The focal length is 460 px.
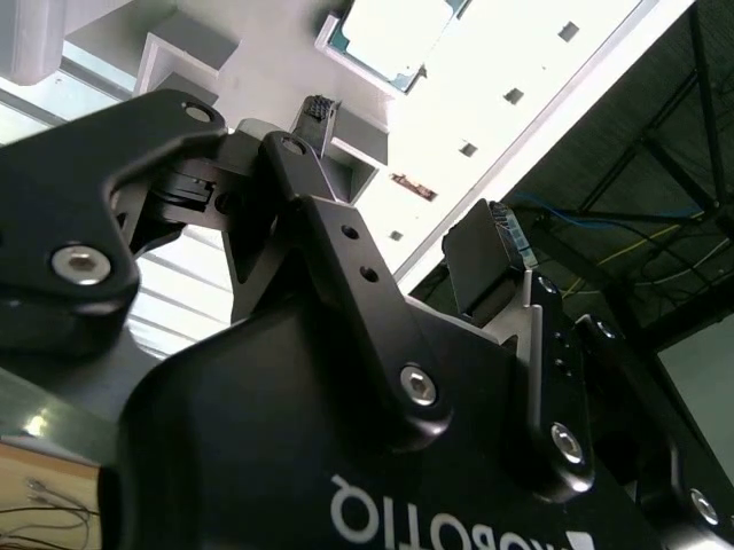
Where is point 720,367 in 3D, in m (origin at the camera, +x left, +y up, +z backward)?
(-0.848, -0.223, -1.069)

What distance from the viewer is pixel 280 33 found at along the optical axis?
232 mm

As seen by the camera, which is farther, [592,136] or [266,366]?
[592,136]

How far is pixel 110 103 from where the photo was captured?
10.46 inches

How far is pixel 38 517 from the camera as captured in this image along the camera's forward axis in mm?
1044

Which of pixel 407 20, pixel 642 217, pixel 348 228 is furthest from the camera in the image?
pixel 642 217

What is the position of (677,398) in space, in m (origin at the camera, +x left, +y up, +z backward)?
(-0.794, -0.317, -1.141)

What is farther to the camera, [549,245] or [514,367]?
[549,245]

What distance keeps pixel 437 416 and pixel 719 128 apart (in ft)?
4.594

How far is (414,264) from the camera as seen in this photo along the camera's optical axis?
13.51 inches

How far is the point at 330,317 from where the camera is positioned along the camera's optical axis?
7.9 cm

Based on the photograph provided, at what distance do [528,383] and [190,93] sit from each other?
24.4 cm

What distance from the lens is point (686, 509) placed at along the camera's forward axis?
8.6 centimetres

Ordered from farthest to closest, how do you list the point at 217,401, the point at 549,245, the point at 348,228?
1. the point at 549,245
2. the point at 348,228
3. the point at 217,401

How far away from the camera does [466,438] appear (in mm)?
77

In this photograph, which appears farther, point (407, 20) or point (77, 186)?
point (407, 20)

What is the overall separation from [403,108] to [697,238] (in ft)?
4.738

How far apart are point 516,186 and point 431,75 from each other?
102.2 cm

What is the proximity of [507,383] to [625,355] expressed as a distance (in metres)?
0.047

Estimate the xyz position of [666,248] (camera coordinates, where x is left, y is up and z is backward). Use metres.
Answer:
(-0.901, 0.076, -1.342)

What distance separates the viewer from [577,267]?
4.494 feet

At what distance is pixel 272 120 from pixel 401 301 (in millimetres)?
215

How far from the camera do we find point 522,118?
0.268m
